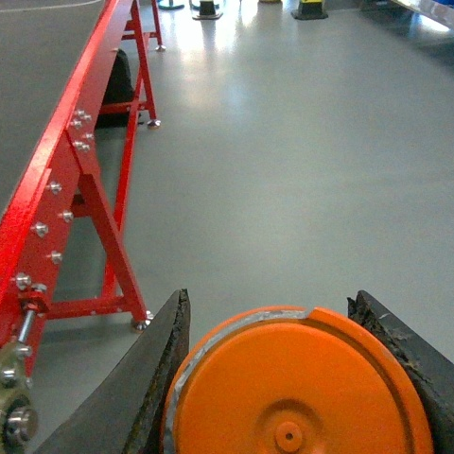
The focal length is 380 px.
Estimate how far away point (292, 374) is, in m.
0.066
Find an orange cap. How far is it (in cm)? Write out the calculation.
Location: (295, 389)
Edges: (173, 380), (410, 380)
Apparent size = 410 − 173 = 237 px
Physical size ≈ 4.2 cm
Depth = focal length × physical size ÷ apparent size = 380 × 4.2 ÷ 237 = 6.7 cm
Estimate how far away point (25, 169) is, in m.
0.545
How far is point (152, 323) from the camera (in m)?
0.093
